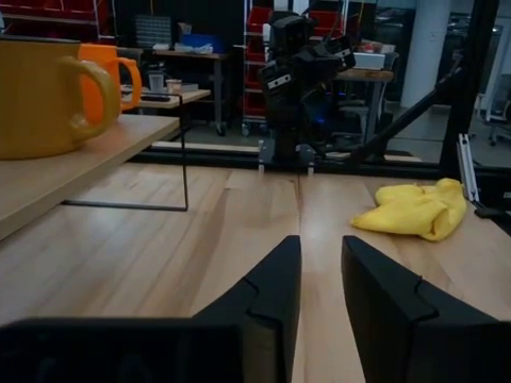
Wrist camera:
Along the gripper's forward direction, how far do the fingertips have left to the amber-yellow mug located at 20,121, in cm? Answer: 18.5 centimeters.
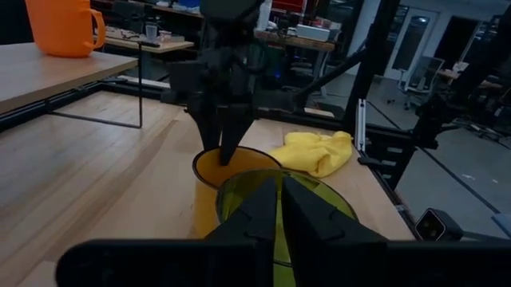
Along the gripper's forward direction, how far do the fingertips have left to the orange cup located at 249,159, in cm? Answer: 23.7 centimeters.
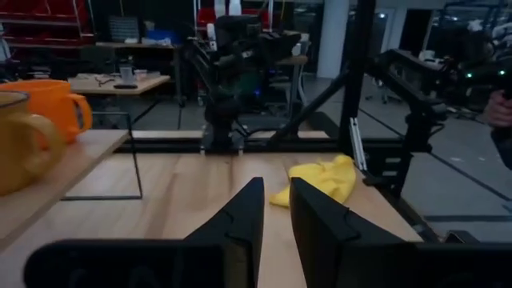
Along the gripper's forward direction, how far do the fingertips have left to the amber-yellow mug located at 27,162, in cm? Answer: 16.8 centimeters.
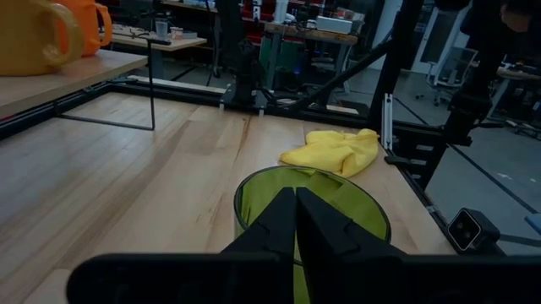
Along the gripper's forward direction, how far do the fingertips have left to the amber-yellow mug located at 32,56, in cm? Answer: 22.6 centimeters.
